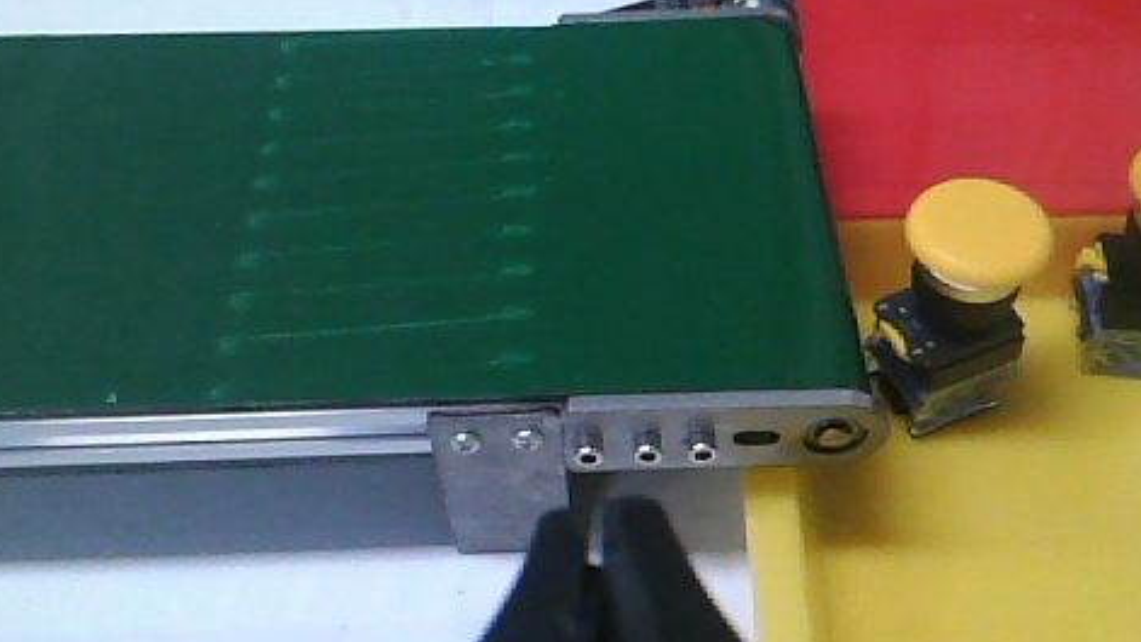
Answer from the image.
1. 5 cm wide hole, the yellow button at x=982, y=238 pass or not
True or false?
True.
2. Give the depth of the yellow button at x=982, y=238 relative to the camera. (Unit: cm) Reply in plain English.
The camera sees the yellow button at x=982, y=238 at a depth of 31.5 cm.
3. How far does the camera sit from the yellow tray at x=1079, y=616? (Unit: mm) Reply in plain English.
Seen from the camera, the yellow tray at x=1079, y=616 lies at a depth of 325 mm.
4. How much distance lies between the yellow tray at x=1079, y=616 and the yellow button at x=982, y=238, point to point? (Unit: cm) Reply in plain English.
From the yellow tray at x=1079, y=616 to the yellow button at x=982, y=238 it is 10.6 cm.
